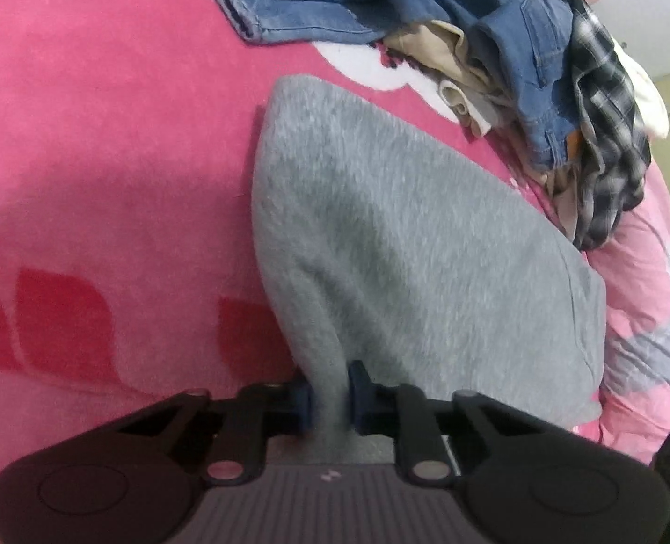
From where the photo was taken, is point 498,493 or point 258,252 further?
point 258,252

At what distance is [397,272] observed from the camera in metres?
0.178

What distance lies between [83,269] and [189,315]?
0.161 feet

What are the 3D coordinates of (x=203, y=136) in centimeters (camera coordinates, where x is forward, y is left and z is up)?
(15.6, 6.5, 6.8)

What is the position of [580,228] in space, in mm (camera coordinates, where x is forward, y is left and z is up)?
(390, -337, 62)

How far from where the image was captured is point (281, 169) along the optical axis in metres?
0.152

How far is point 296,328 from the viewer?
0.434ft

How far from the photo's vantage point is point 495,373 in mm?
231

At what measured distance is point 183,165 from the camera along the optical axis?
14.7cm

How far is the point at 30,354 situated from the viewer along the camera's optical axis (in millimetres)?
91

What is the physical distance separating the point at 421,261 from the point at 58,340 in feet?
0.600

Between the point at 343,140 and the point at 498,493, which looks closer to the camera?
the point at 498,493

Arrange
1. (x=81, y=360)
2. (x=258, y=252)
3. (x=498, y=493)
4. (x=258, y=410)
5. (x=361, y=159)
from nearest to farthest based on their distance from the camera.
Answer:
(x=498, y=493)
(x=258, y=410)
(x=81, y=360)
(x=258, y=252)
(x=361, y=159)

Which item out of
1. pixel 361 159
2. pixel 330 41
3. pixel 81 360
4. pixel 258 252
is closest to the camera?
pixel 81 360

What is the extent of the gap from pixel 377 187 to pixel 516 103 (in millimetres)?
242

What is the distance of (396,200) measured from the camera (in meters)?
0.190

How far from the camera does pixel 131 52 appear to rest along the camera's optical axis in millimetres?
137

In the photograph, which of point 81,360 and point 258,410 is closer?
point 258,410

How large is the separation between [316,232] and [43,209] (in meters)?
0.122

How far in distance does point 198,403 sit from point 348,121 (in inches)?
6.09

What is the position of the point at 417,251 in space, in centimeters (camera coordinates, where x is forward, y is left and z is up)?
(19.3, -4.6, 1.1)

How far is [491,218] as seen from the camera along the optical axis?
9.85 inches

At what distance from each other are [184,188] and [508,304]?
0.778 ft
